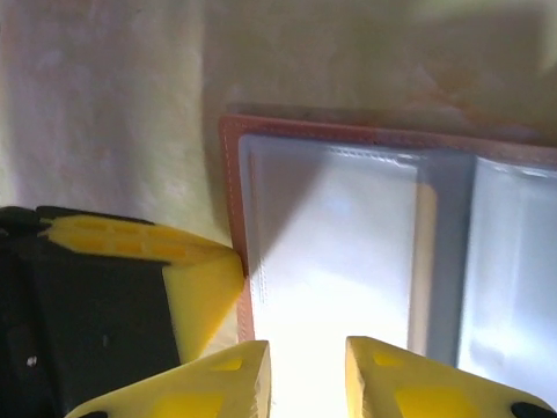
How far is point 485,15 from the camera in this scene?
9.2 cm

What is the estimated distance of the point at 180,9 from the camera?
152mm

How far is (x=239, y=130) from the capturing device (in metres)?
0.15

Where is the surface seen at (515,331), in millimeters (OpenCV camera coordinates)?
(53, 27, 99)

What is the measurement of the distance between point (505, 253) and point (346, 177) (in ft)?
0.14

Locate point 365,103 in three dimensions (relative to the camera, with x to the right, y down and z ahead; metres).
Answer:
(0.023, -0.028, 0.118)

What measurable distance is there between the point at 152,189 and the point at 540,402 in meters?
0.17

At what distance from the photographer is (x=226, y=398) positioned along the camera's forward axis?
0.07 m

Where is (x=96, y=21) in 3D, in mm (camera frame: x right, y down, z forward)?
(-76, -78, 186)

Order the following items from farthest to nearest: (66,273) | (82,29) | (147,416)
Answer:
(82,29) → (66,273) → (147,416)

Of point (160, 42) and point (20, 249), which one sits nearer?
point (20, 249)

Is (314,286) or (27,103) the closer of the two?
(314,286)

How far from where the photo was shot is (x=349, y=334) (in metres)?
0.14

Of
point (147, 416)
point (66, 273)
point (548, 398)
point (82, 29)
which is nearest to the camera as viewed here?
point (147, 416)

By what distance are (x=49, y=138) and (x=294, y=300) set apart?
6.90 inches

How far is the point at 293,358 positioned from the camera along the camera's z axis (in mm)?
162

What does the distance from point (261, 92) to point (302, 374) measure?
0.325 ft

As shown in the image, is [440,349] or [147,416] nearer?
[147,416]

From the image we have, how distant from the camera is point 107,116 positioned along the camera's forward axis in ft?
0.66

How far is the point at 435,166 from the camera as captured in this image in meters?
0.10

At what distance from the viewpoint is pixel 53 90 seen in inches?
8.94

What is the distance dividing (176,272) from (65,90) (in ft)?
0.45

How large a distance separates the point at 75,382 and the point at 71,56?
0.483ft
